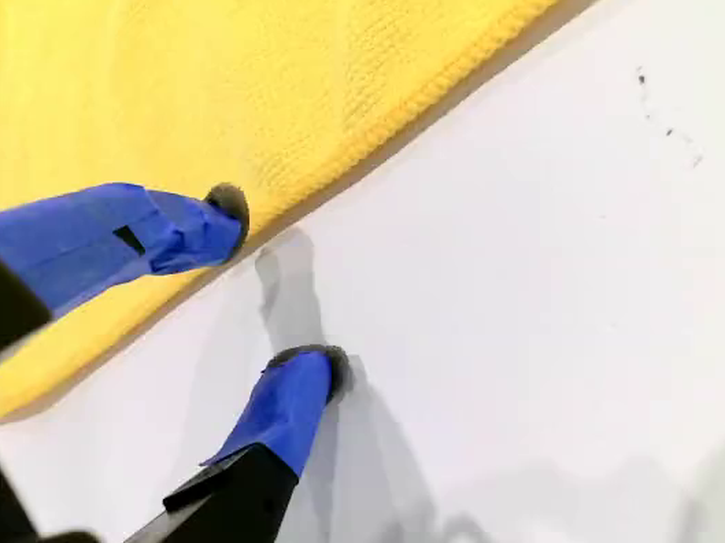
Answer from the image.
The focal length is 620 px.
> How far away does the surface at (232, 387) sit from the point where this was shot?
6.8 inches
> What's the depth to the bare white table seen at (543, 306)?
5.0 inches
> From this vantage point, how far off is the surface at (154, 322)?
7.5 inches
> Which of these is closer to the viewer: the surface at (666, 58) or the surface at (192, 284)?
the surface at (666, 58)
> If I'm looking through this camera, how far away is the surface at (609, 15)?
4.8 inches
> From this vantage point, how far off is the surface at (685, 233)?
4.4 inches
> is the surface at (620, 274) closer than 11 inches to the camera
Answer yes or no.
yes
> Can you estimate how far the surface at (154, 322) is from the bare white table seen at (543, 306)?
4.7 inches
